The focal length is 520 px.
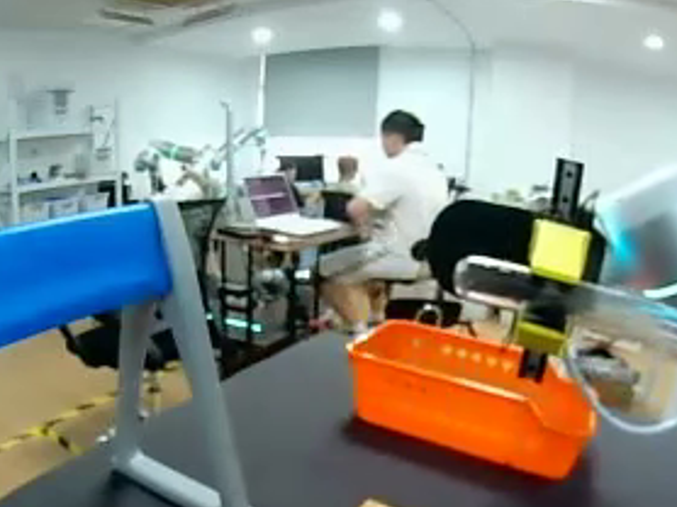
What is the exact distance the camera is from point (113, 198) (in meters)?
4.81

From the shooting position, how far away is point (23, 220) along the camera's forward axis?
3.99 metres

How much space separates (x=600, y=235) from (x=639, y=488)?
0.37 metres

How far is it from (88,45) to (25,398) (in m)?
3.72

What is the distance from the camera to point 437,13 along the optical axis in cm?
422.5

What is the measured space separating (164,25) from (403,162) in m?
3.37

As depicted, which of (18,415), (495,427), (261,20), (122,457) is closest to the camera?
(122,457)

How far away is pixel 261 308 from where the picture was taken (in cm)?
280.6

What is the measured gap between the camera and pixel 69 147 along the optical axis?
434.7cm

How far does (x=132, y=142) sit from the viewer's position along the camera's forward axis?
494.4 centimetres

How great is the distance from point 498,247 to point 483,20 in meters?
4.61

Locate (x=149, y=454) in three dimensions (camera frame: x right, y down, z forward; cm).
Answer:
(-19.9, 20.5, 48.8)

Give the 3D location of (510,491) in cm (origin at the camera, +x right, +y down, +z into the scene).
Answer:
(18.1, 23.2, 46.9)

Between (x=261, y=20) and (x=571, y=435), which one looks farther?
(x=261, y=20)

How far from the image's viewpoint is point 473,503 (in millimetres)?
447

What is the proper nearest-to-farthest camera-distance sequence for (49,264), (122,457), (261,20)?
(49,264) → (122,457) → (261,20)

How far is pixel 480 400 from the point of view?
20.07 inches

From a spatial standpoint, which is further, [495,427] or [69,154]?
[69,154]

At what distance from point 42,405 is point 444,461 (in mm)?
2192

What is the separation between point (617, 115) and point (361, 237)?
339.3 centimetres

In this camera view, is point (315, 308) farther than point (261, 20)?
No

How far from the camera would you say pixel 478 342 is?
2.143 ft

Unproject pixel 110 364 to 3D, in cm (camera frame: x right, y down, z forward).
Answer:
(-72.9, 32.8, 152.1)
